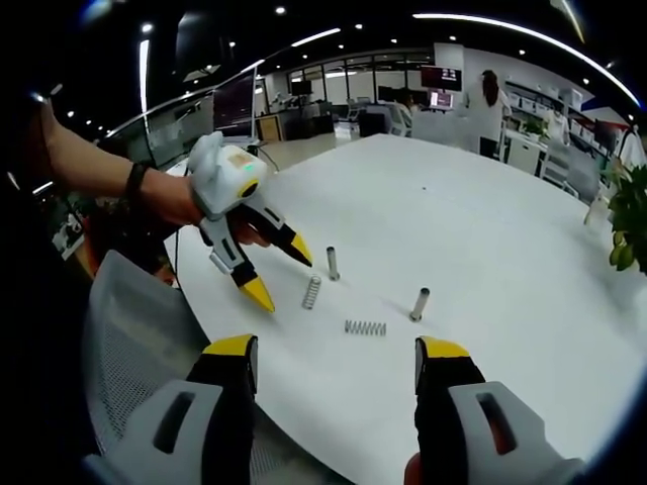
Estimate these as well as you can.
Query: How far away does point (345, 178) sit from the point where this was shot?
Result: around 62.3 cm
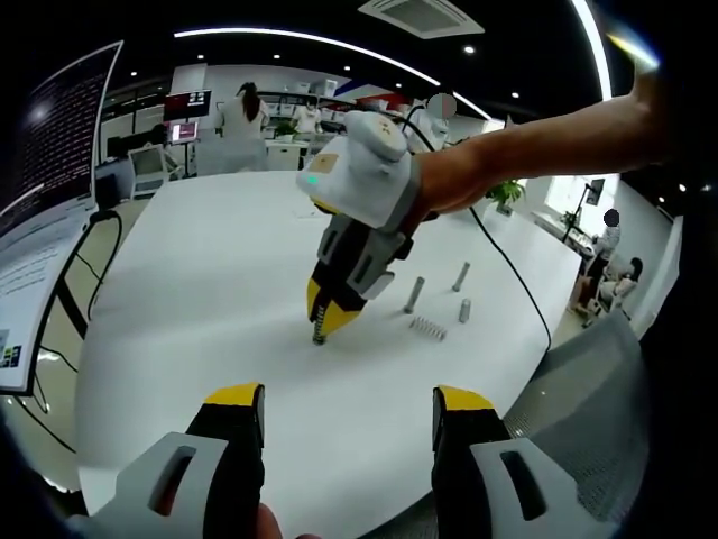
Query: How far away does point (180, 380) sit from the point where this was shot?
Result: around 18.5 cm
